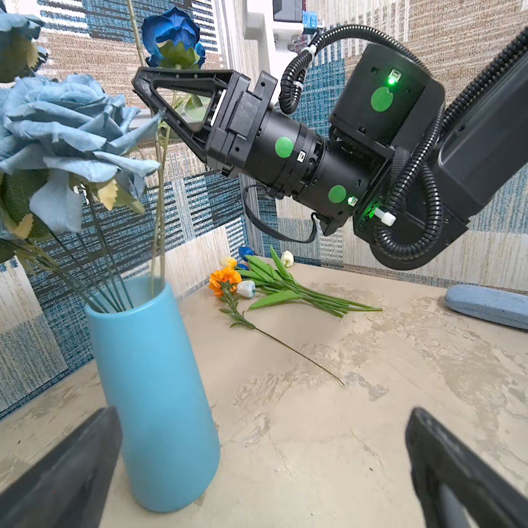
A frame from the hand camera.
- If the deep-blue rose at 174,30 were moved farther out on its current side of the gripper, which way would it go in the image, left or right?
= left
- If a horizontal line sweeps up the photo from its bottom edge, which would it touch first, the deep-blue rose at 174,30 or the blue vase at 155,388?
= the blue vase
